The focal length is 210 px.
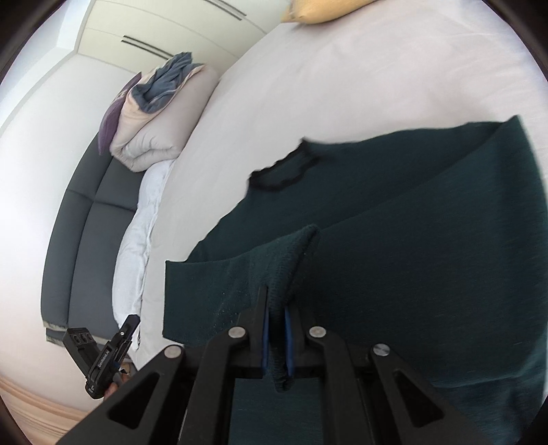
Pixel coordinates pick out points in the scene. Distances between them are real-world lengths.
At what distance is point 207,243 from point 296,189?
199 mm

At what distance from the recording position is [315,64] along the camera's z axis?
11.79 inches

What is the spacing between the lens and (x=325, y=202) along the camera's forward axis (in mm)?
196

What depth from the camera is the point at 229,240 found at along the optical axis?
30.2 cm

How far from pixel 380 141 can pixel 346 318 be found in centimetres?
15.7

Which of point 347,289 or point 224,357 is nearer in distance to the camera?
point 224,357

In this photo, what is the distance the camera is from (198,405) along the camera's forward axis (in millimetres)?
42

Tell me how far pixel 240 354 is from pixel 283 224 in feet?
0.55

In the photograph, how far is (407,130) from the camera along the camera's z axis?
14.5cm

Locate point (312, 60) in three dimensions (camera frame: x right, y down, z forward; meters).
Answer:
(0.077, -0.356, 0.311)

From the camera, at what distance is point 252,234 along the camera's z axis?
0.26 meters

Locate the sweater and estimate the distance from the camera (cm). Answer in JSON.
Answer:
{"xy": [411, 256], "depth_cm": 12.0}

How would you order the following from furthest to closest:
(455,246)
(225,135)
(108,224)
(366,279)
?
1. (108,224)
2. (225,135)
3. (366,279)
4. (455,246)

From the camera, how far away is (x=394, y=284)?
0.403 feet

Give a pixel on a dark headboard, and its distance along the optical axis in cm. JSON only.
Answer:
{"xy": [92, 239], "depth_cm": 95.0}

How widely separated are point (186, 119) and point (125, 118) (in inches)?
13.03

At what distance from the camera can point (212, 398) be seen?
46 mm

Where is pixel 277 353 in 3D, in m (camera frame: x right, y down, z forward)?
(0.002, 0.066, 0.109)

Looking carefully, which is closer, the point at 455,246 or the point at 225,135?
the point at 455,246
